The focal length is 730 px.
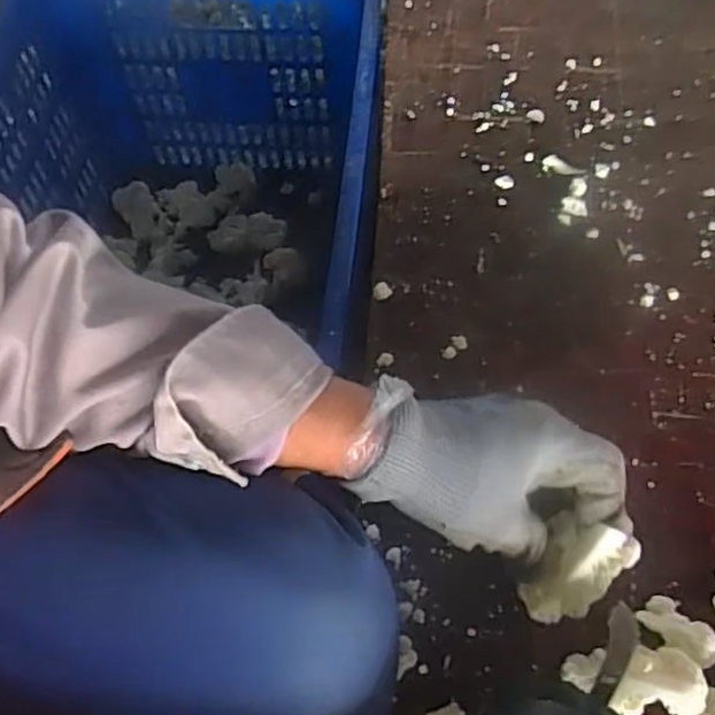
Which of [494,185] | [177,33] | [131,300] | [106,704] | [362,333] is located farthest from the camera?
[177,33]

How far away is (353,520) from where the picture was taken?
1.130ft

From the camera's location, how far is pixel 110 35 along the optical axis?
0.790 metres

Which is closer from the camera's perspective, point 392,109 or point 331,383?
point 331,383

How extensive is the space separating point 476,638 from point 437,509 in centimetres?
9.9

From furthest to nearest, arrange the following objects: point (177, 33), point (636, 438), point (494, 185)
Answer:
point (177, 33) > point (494, 185) > point (636, 438)

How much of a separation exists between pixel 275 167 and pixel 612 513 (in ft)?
2.265

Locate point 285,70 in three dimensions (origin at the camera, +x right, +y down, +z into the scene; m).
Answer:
(-0.078, -0.312, 0.807)

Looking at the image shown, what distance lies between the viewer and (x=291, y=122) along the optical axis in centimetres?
87.7

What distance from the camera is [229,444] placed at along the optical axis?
13.01 inches

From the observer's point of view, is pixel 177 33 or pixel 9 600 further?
pixel 177 33

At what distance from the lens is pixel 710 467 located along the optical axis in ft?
1.412

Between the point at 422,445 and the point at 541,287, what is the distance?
0.675ft

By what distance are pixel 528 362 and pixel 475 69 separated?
0.271 metres

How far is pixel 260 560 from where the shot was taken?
300mm

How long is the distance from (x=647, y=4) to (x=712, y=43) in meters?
0.066

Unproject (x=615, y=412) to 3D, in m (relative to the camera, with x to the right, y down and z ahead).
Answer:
(0.158, 0.034, 0.448)

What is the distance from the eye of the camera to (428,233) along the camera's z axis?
0.525 metres

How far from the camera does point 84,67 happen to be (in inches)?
32.27

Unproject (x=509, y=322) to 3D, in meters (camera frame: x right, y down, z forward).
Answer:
(0.100, -0.023, 0.480)

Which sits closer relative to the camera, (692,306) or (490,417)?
(490,417)

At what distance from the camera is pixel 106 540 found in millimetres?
295

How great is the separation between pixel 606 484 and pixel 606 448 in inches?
0.72
